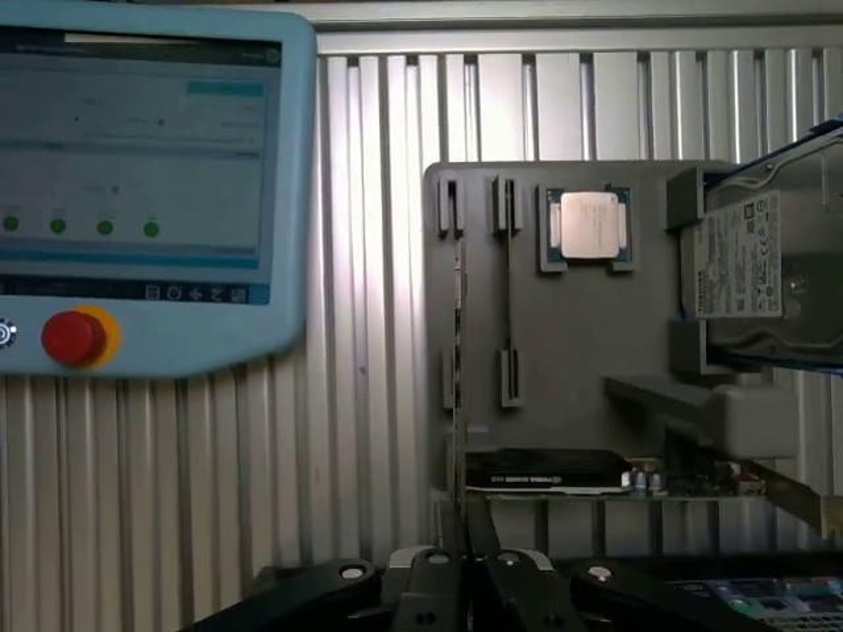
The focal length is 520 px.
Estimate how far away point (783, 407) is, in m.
0.207
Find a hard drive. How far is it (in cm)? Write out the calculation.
Location: (761, 260)
Opposite edges: (761, 158), (761, 362)
Apparent size = 362 - 158 = 204 px
Physical size ≈ 10.6 cm
Distance from the camera = focal length · physical size / apparent size = 520 · 10.6 / 204 = 27.0 cm
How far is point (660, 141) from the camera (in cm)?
35.3
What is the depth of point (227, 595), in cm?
34.5
